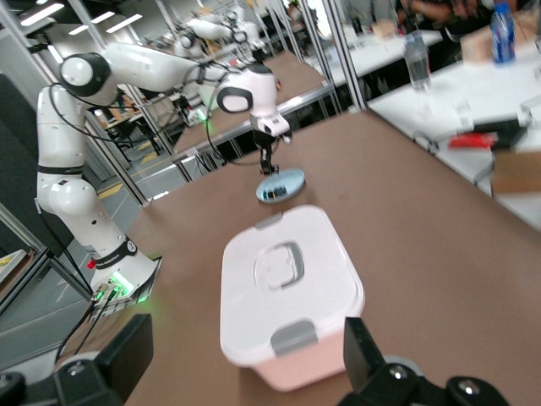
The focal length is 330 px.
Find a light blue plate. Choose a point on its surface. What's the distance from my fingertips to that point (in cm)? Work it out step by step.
Where the fingertips would meet: pixel (251, 323), depth ≈ 16.4 cm
Light blue plate: pixel (290, 179), depth ≈ 114.9 cm
Forward = object depth - fingertip depth = 114.9 - 16.4 = 98.5 cm
Right of the fingertips ≈ 7.3 cm
Down from the fingertips ≈ -14.6 cm
Total distance = sqrt(forward^2 + right^2 + down^2) = sqrt(98.5^2 + 7.3^2 + (-14.6)^2) = 99.8 cm
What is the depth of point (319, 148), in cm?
131.8
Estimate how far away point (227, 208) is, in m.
1.219
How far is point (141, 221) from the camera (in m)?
1.465
